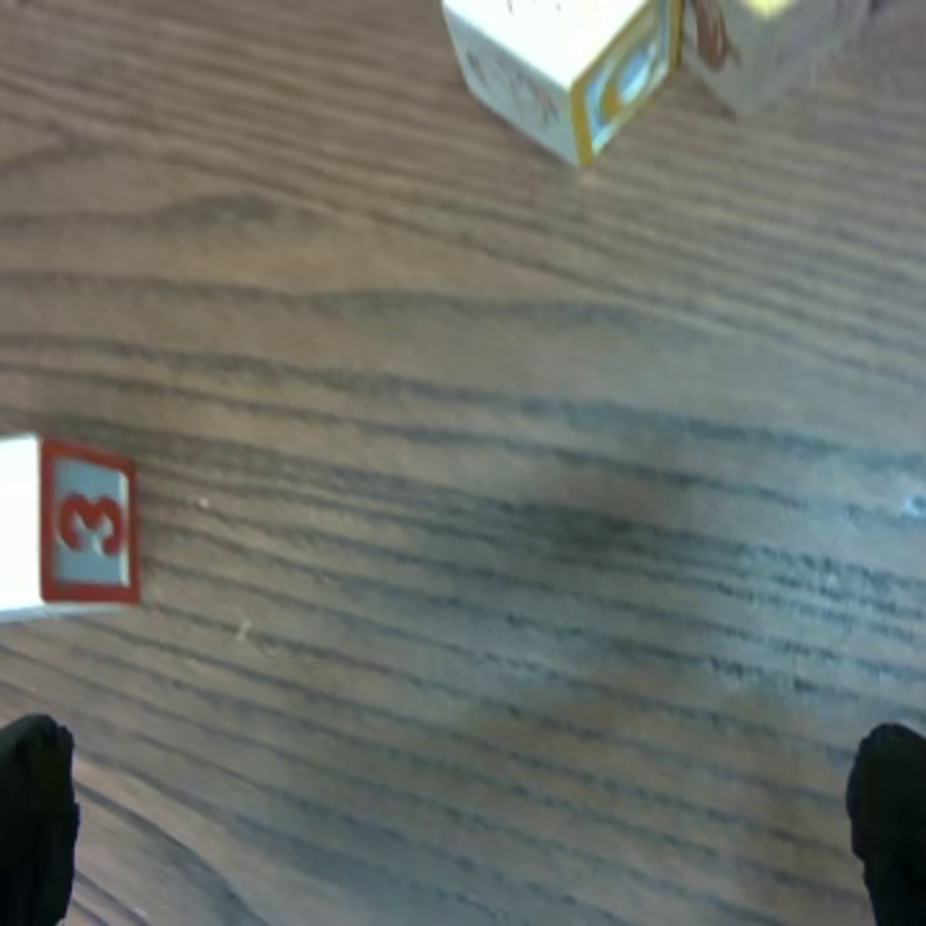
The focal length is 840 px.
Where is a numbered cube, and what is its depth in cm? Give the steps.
Location: (11, 549)
Edge pixels: (9, 438), (9, 618)
Size in the image = 618 − 438 = 180 px
Physical size ≈ 3.1 cm
Distance from the camera = focal length × physical size ÷ size in the image = 840 × 3.1 ÷ 180 = 14.5 cm
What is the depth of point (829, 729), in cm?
14.1
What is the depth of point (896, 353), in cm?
14.9
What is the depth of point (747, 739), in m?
0.14
